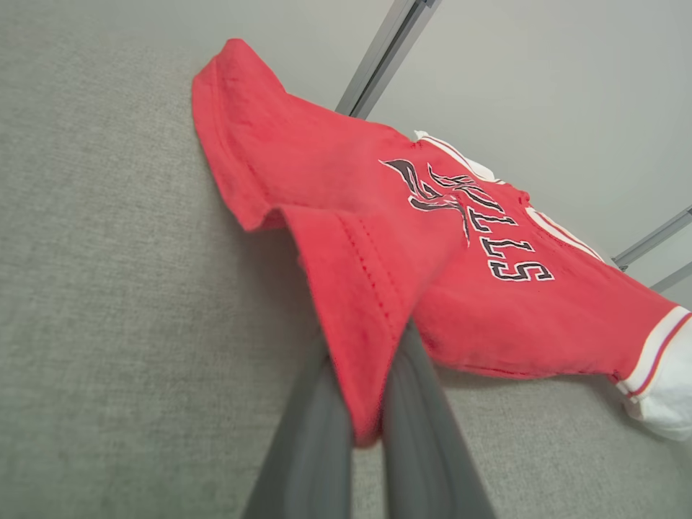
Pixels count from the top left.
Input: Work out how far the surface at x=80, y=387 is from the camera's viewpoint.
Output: 10.8 centimeters.
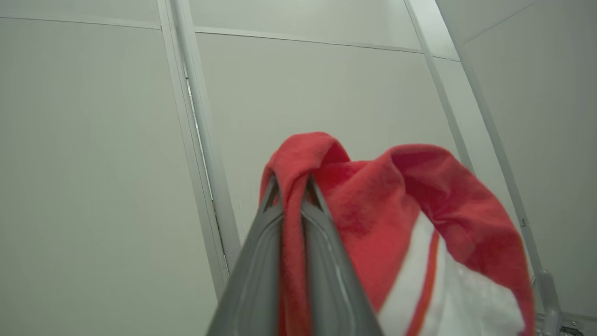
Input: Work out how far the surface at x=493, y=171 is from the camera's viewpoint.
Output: 93.6 centimeters.
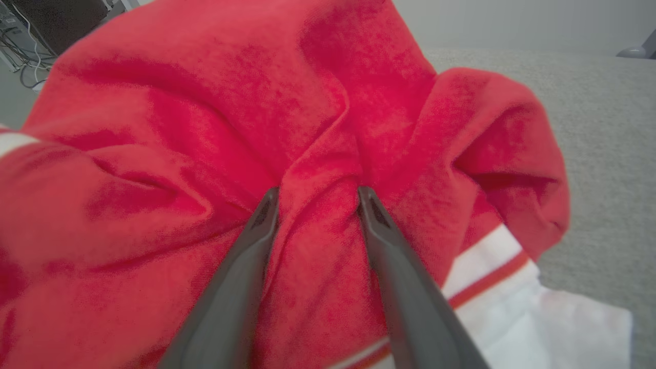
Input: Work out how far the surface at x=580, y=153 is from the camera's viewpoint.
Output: 12.2 centimeters.
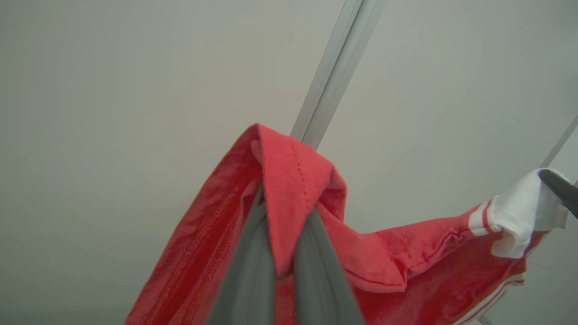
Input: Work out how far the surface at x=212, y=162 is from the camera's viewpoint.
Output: 33.9 centimeters.
